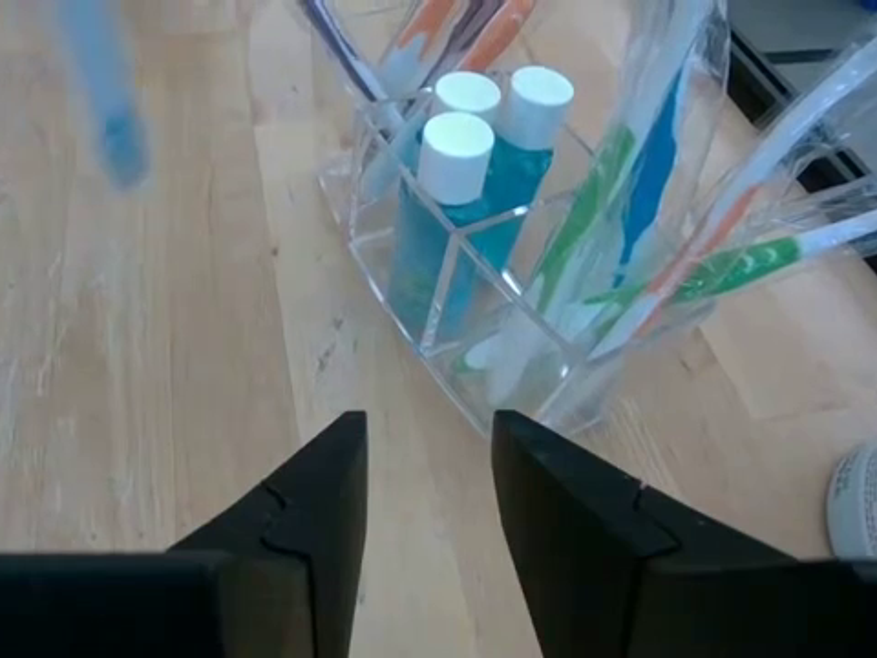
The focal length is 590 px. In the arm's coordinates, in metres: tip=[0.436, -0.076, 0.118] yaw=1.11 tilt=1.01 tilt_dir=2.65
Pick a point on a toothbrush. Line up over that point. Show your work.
Toothbrush: at (834, 84)
Where the gripper would land: (385, 590)
Offset right in the picture ≈ 0.099 m
Offset up in the picture ≈ 0.080 m
Picture right, in the arm's axes = (cos(yaw), sin(yaw)) = (cos(1.11), sin(1.11)) = (0.445, 0.896)
Picture up, in the arm's axes = (-sin(yaw), cos(yaw)) = (-0.896, 0.445)
Move = offset right × picture right + offset up × picture up = 0.099 × (0.445, 0.896) + 0.080 × (-0.896, 0.445) = (-0.028, 0.124) m
New position = tip + move = (0.436, -0.076) + (-0.028, 0.124) = (0.408, 0.048) m
Length of the move = √((-0.028)² + 0.124²) = 0.127 m
Lined up to begin with (within 0.02 m)? 0.127 ≥ 0.02, so no
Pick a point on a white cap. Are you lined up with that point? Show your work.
White cap: at (455, 134)
Where the gripper would land: (385, 590)
Offset right in the picture ≈ 0.017 m
Offset up in the picture ≈ 0.110 m
Picture right, in the arm's axes = (cos(yaw), sin(yaw)) = (cos(1.11), sin(1.11)) = (0.445, 0.896)
Picture up, in the arm's axes = (-sin(yaw), cos(yaw)) = (-0.896, 0.445)
Move = offset right × picture right + offset up × picture up = 0.017 × (0.445, 0.896) + 0.110 × (-0.896, 0.445) = (-0.091, 0.064) m
New position = tip + move = (0.436, -0.076) + (-0.091, 0.064) = (0.345, -0.012) m
Length of the move = √((-0.091)² + 0.064²) = 0.111 m
Lined up (within 0.02 m)? 0.111 ≥ 0.02, so no
